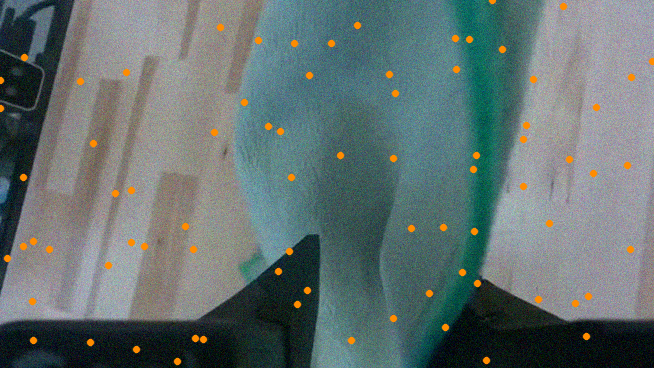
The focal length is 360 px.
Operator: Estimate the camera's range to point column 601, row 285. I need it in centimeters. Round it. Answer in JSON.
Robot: {"estimate_cm": 23}
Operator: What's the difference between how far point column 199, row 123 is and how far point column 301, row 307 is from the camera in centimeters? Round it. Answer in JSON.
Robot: {"estimate_cm": 23}
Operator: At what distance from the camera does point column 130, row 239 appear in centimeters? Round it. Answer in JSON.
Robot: {"estimate_cm": 30}
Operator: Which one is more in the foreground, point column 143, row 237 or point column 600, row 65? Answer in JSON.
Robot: {"estimate": "point column 600, row 65"}
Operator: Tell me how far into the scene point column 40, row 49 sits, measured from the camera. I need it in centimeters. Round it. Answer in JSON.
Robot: {"estimate_cm": 34}
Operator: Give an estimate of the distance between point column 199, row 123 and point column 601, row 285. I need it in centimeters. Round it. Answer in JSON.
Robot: {"estimate_cm": 31}
